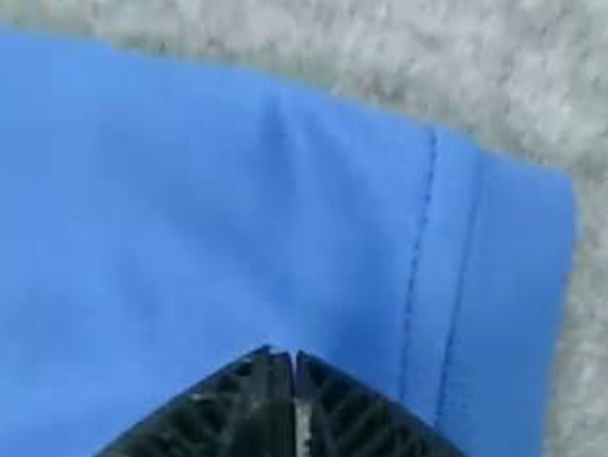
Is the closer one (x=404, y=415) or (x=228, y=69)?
(x=404, y=415)

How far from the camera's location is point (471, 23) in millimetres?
144

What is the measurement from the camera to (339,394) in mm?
123

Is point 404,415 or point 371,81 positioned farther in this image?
point 371,81

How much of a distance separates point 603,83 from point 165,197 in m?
0.076

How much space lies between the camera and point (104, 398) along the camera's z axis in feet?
0.449

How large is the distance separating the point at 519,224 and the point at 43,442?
0.083m

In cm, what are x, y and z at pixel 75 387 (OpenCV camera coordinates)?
(-3.6, 2.5, 13.7)

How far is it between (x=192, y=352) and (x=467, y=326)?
4.5 centimetres

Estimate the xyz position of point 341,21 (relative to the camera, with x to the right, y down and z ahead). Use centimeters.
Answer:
(0.6, -3.3, 14.2)

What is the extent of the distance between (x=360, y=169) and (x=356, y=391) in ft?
0.114

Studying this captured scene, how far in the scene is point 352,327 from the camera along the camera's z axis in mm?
138

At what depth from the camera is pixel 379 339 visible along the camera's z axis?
13.8 centimetres

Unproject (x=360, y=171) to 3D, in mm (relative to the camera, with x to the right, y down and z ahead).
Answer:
(9, -9, 134)

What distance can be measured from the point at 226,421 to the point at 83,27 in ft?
0.217

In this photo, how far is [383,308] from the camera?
137mm

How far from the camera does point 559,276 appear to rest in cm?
14.3

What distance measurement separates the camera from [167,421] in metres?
0.111

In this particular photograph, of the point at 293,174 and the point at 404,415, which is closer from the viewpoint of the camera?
the point at 404,415

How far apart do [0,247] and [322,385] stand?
5.4 centimetres

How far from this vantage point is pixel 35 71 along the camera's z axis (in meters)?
0.135
